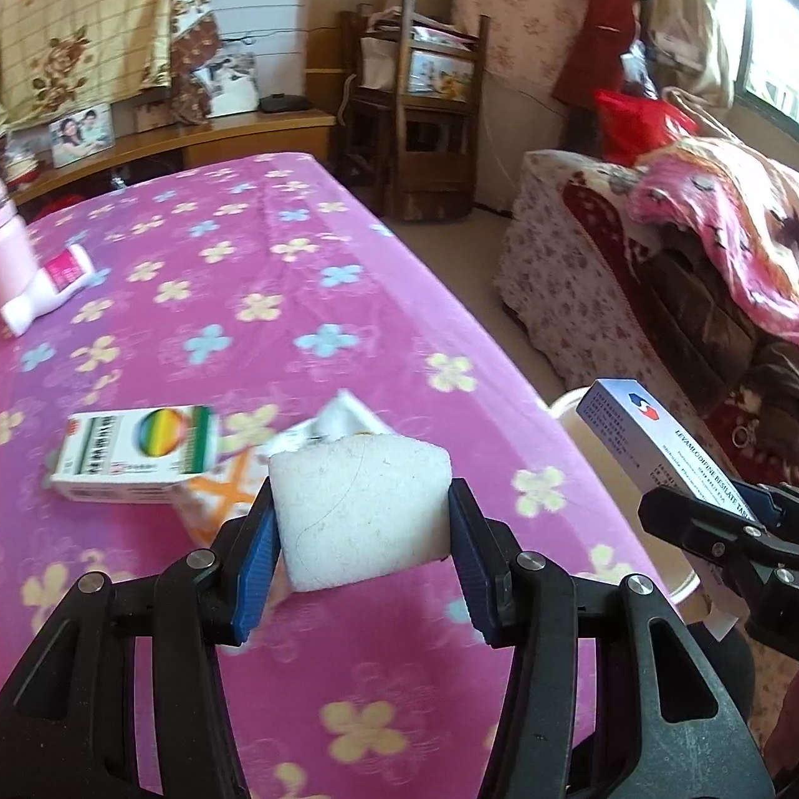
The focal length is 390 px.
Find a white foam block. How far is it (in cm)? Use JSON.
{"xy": [361, 510], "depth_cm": 10.0}
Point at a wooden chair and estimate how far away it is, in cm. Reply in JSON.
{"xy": [421, 114], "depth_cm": 111.5}
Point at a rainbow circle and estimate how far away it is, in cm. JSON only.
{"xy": [161, 431], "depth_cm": 19.5}
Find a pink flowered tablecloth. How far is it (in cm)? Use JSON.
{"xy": [308, 313], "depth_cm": 30.9}
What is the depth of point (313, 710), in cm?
13.5
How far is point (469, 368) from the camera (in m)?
0.282
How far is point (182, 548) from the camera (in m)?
0.181
